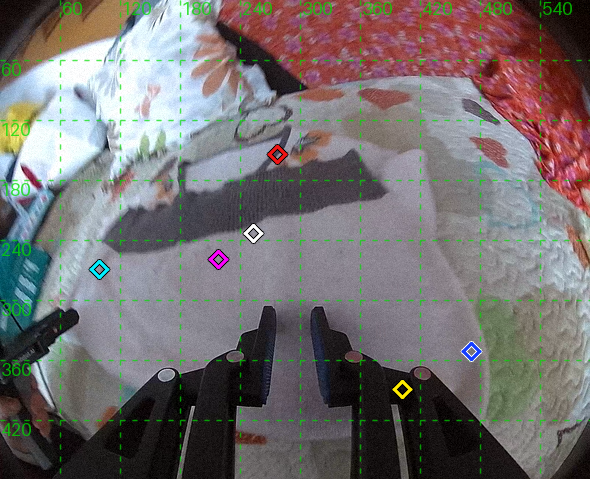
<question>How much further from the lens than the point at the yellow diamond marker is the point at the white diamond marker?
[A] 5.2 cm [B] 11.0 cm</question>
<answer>[B] 11.0 cm</answer>
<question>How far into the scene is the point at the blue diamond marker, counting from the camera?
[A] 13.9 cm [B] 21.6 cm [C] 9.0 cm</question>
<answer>[C] 9.0 cm</answer>
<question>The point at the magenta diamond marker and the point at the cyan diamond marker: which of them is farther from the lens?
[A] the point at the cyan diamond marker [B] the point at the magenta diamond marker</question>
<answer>[A] the point at the cyan diamond marker</answer>
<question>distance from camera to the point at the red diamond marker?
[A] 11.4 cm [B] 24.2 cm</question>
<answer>[B] 24.2 cm</answer>
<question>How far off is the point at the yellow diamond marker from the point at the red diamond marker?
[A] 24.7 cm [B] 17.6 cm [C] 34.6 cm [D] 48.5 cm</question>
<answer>[A] 24.7 cm</answer>
